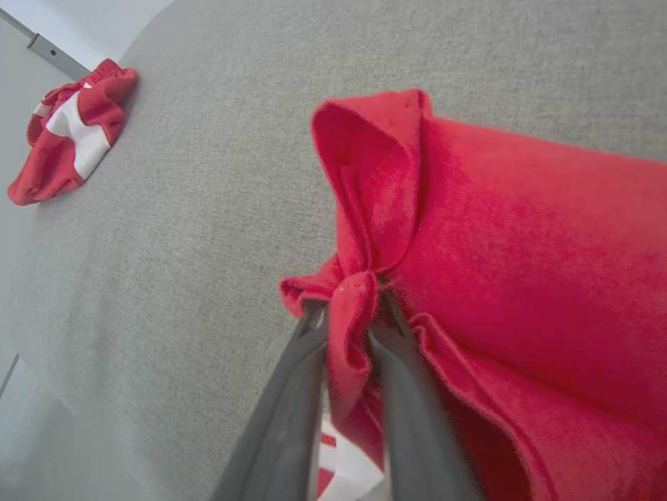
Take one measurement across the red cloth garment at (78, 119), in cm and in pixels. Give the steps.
True span ~ 17.1 cm
Opposite edges: (19, 204), (117, 65)
Span in pixels = sqrt((117 - 19)**2 + (204 - 65)**2) = 170 px
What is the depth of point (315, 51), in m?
0.197
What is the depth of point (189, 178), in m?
0.218
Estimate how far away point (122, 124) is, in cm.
30.4
